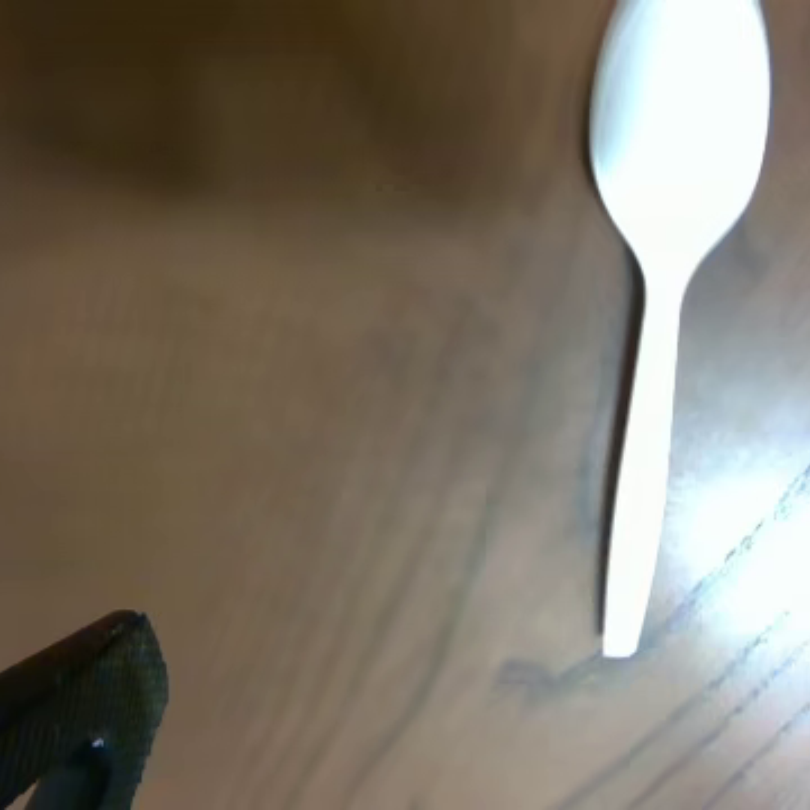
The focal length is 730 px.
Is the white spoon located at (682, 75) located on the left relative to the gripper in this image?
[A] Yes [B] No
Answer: [B] No
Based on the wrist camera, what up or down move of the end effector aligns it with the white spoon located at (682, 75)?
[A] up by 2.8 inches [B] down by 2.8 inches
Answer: [A] up by 2.8 inches
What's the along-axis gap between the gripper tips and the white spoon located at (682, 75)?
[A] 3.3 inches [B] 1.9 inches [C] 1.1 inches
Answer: [A] 3.3 inches
